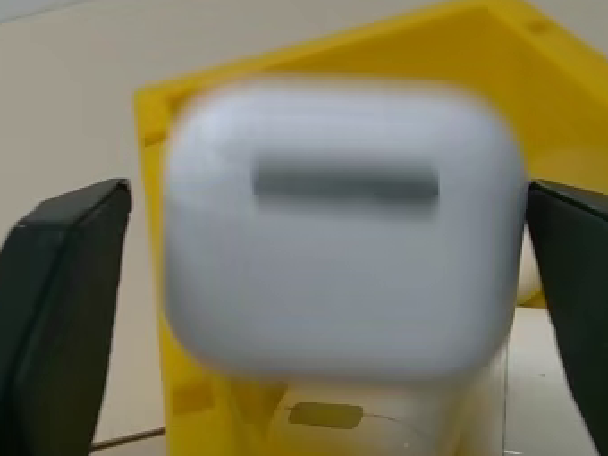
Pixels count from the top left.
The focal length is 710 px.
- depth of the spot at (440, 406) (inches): 6.2
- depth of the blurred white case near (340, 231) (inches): 3.5
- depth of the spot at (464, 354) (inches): 3.7
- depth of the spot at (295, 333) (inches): 3.6
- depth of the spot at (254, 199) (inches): 3.5
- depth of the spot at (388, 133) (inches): 3.4
